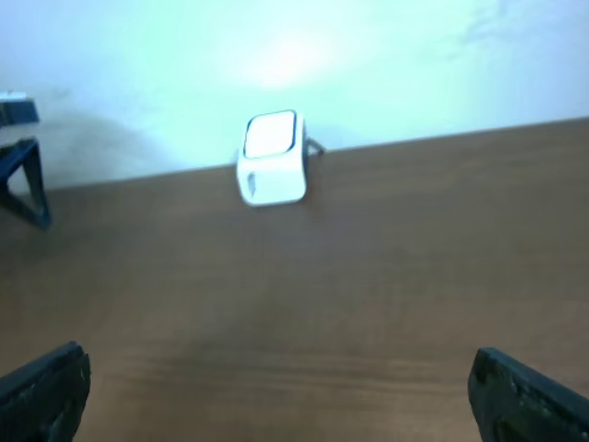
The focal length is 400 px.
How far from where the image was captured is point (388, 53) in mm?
558

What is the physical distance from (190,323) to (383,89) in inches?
16.67

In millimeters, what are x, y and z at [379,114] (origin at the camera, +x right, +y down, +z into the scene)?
(129, -162, 612)

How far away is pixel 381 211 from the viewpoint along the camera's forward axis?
1.574 ft

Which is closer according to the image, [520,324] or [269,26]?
[520,324]

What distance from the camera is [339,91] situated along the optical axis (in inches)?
23.61

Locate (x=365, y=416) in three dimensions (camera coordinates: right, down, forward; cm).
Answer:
(5.0, 13.8, 28.3)

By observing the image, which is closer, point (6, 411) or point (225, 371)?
point (6, 411)

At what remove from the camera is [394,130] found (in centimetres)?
62.2

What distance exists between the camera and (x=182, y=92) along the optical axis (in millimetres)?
639

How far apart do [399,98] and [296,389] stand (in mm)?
447

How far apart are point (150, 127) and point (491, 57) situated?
538 mm

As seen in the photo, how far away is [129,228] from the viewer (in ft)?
1.899

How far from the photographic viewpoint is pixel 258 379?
32.5 centimetres

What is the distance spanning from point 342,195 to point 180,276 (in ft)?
0.752

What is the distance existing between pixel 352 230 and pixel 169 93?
39.3 cm

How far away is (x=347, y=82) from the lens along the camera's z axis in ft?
1.937

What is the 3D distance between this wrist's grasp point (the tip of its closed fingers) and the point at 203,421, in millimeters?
250

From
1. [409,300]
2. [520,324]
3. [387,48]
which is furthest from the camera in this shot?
[387,48]

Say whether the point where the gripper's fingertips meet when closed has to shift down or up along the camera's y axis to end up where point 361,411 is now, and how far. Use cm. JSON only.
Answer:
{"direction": "down", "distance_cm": 10.2}

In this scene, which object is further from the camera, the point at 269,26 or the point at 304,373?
the point at 269,26

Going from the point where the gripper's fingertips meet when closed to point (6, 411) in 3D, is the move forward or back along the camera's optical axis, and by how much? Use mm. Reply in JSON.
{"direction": "back", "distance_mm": 29}

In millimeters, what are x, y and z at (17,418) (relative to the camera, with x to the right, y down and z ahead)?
(-49, 35, 68)

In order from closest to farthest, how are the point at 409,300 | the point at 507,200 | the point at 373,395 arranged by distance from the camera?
the point at 373,395
the point at 409,300
the point at 507,200

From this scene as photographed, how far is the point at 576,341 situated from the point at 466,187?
0.227m

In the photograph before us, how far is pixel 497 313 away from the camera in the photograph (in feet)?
1.080

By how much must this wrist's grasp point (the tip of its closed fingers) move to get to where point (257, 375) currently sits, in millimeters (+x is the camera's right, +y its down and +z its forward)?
(-27, 93, 234)
